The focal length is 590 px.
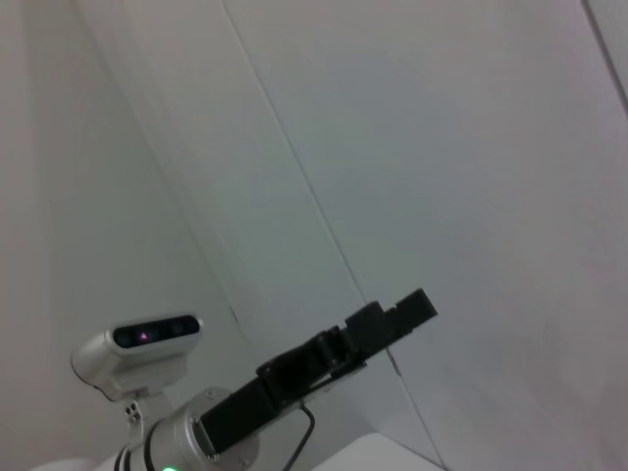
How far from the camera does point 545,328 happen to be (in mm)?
380

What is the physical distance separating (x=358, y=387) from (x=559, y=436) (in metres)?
0.372

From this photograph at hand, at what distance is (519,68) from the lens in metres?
0.314

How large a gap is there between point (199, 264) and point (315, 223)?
1.639 ft

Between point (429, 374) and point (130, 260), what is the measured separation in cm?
62.7

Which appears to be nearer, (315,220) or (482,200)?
(482,200)

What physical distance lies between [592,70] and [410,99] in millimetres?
140

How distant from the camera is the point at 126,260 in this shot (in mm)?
1010

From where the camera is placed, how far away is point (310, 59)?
48.6 centimetres

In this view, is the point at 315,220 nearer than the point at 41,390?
Yes

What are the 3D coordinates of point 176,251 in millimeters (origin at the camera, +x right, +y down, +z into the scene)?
(-254, 26, 1047)

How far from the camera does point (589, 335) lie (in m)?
0.349

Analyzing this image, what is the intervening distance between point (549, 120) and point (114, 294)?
2.769ft

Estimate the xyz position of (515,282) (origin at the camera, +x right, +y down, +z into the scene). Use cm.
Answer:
(12.5, 2.9, 38.4)

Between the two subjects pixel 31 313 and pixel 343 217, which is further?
pixel 31 313

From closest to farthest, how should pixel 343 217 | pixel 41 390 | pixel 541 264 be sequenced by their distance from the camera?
pixel 541 264
pixel 343 217
pixel 41 390

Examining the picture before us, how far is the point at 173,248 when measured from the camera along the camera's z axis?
3.429 feet

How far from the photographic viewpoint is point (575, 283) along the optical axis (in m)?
0.338

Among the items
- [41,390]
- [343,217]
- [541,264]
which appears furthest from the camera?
[41,390]

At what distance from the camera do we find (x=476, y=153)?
1.210 ft

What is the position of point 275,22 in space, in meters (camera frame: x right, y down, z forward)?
(-0.039, -0.183, 0.509)

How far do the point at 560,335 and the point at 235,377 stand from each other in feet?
2.605

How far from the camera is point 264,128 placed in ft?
2.031
